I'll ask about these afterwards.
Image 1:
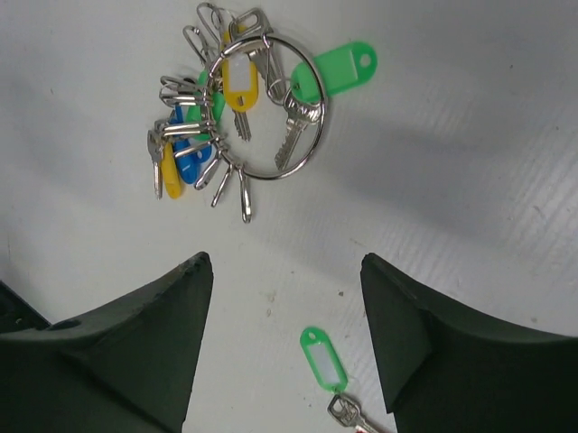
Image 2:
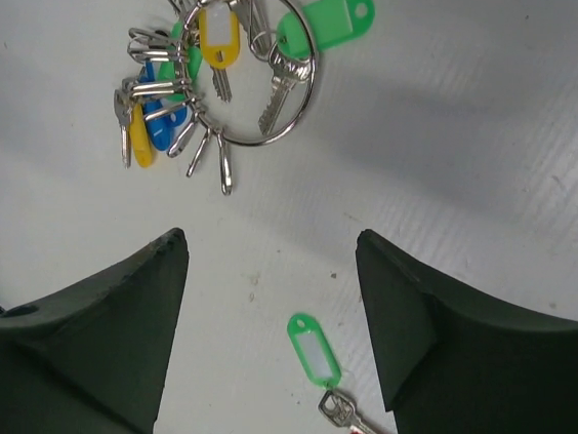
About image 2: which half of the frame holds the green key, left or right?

left

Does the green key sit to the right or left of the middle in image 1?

left

